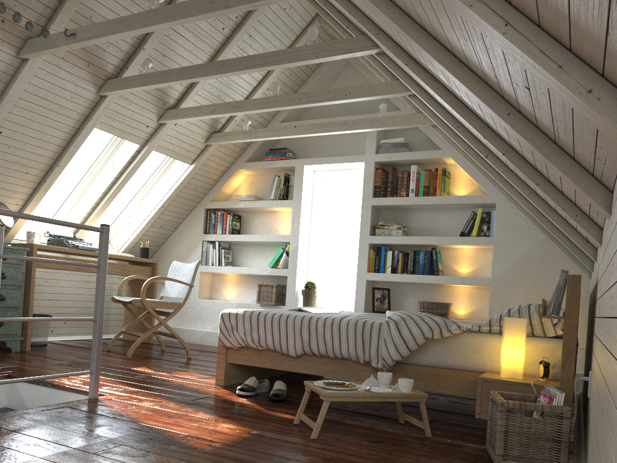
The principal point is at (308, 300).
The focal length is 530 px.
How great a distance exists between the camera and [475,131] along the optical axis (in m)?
2.04

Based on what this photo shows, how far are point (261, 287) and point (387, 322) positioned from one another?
265 centimetres

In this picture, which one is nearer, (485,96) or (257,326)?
(485,96)

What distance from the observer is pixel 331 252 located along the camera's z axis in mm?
5185

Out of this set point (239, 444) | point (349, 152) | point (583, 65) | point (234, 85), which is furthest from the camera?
point (349, 152)

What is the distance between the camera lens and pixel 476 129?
2004 mm

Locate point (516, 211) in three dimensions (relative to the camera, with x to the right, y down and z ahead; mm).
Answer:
(1603, -686, 4081)

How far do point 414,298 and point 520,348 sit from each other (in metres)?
2.46

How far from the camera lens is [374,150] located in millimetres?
4628

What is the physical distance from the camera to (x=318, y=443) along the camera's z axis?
2.01 meters

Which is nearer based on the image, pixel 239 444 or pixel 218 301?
pixel 239 444

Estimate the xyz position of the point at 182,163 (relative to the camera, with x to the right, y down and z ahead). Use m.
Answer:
(-1.18, -1.28, 4.97)

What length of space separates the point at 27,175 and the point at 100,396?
7.40 ft

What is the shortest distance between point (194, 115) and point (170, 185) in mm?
1087

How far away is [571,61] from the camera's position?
2.54ft

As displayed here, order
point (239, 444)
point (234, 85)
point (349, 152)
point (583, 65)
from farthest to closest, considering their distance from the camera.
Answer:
point (349, 152), point (234, 85), point (239, 444), point (583, 65)

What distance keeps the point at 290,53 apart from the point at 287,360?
1739 mm

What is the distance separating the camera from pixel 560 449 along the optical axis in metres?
1.84

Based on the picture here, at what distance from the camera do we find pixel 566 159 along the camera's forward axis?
1.32 meters

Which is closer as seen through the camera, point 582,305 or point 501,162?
point 501,162

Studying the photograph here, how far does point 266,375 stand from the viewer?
11.4 feet

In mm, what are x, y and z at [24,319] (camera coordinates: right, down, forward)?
(-1161, 79, 2166)

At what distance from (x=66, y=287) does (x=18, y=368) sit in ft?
5.91
